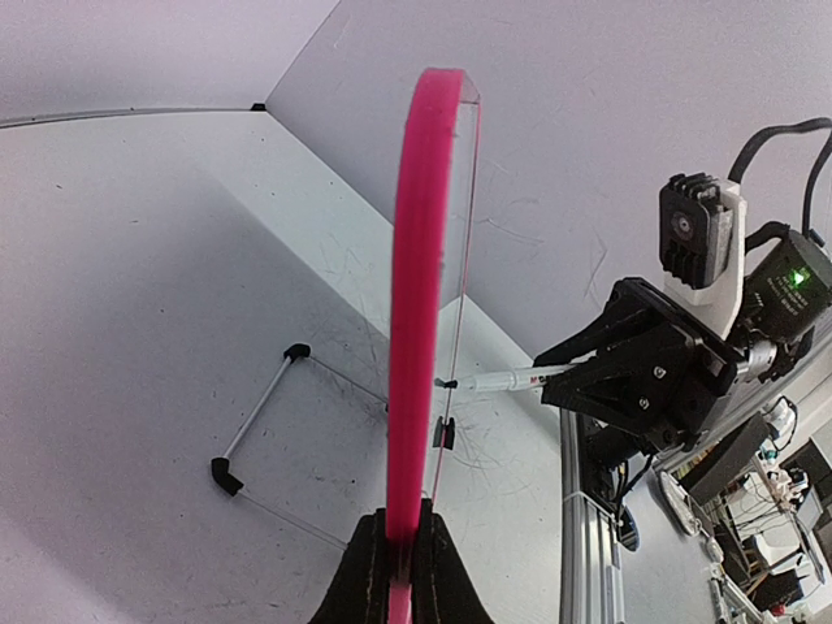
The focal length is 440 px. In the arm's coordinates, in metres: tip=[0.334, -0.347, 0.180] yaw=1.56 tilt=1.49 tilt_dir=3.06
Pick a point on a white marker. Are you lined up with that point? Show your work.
White marker: at (521, 377)
Going straight down, the gripper lands: below the image
Gap right in the image: about 0.070 m
Gap up in the image: about 0.102 m
Image right, in the arm's axes = (cos(yaw), sin(yaw)) = (cos(1.56), sin(1.56)) = (0.011, 1.000)
Image up, in the arm's axes = (-sin(yaw), cos(yaw)) = (-1.000, 0.011)
Move = gap right * image right + gap up * image up = 0.070 * (0.011, 1.000) + 0.102 * (-1.000, 0.011) = (-0.101, 0.071) m
New position = tip + move = (0.334, -0.347) + (-0.101, 0.071) = (0.233, -0.276) m
Length of the move = sqrt((-0.101)^2 + 0.071^2) = 0.123 m
Lined up (within 0.02 m)? 0.123 >= 0.02, so no
